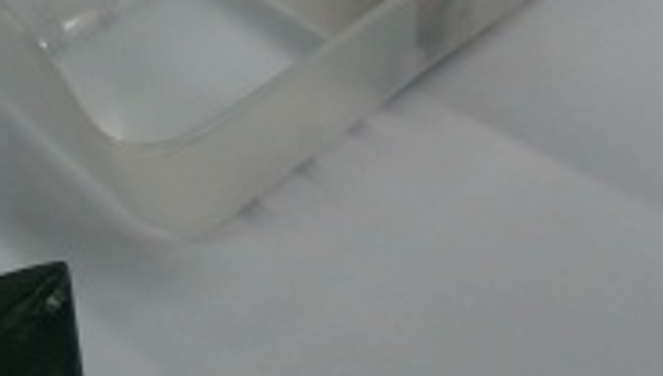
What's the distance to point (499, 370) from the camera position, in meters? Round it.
0.22 meters
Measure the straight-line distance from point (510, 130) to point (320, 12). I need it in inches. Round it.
3 inches
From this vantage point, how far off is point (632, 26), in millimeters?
307 millimeters
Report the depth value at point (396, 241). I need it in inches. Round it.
10 inches
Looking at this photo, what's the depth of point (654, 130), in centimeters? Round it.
27 centimeters
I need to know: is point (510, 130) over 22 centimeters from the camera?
yep
